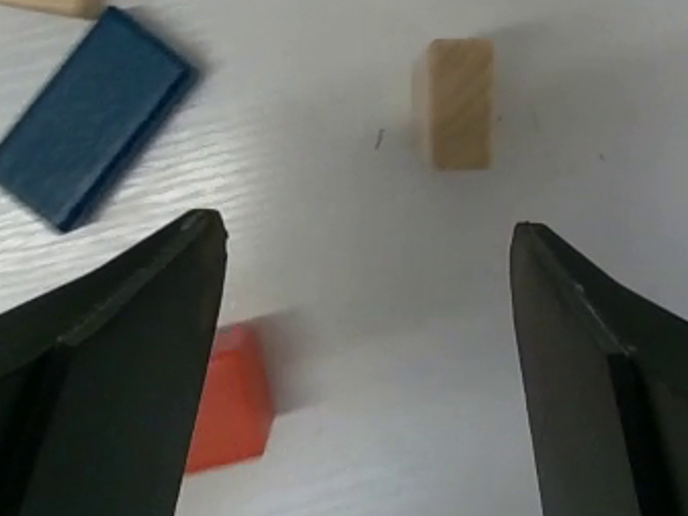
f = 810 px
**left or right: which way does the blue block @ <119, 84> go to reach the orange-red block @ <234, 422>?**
right

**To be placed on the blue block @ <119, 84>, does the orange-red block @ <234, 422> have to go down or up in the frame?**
up

